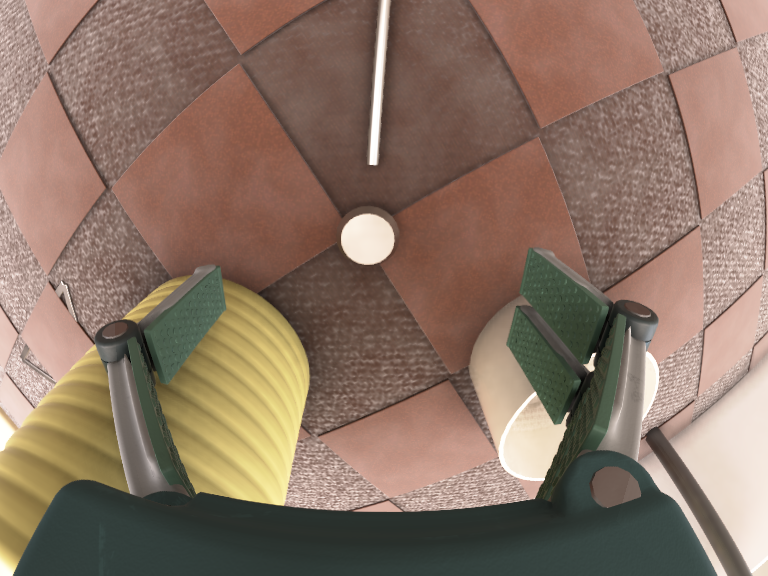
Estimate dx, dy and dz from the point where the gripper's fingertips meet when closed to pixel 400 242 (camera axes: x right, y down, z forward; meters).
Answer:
(0.018, -0.035, 0.064)

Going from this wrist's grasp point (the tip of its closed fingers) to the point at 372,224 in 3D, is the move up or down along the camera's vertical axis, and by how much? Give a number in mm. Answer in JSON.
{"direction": "up", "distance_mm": 46}

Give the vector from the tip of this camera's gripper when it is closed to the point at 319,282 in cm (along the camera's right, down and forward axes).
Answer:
(-4.2, -0.8, 7.9)

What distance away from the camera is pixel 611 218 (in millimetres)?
238

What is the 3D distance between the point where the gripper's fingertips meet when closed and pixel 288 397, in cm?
10.0

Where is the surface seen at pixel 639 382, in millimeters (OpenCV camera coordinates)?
(73, 27, 77)

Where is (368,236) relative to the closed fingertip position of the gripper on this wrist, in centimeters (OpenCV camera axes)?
(-0.4, -3.8, 5.3)

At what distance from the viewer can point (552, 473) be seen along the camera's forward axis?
87 mm

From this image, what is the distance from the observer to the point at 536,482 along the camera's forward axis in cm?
38.2

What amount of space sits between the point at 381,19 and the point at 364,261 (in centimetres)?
16.4

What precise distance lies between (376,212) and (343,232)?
2.6 centimetres

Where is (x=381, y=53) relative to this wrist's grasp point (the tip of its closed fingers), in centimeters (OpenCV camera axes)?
(0.5, -15.0, 0.5)

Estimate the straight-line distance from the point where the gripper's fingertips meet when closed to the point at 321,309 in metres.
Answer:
0.099

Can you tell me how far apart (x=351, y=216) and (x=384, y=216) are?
22 mm

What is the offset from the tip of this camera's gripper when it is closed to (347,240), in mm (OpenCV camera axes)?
(-18, -36, 54)

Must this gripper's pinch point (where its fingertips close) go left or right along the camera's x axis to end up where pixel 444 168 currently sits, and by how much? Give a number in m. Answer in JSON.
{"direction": "right", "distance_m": 0.048}

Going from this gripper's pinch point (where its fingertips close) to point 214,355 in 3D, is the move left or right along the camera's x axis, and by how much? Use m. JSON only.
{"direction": "left", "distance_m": 0.090}

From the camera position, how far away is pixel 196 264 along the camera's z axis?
241mm

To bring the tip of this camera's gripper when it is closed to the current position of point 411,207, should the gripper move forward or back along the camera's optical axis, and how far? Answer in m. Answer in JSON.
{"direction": "forward", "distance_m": 0.054}

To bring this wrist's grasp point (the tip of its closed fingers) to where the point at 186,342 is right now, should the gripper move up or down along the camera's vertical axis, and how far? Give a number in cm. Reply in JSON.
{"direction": "down", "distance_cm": 2.1}
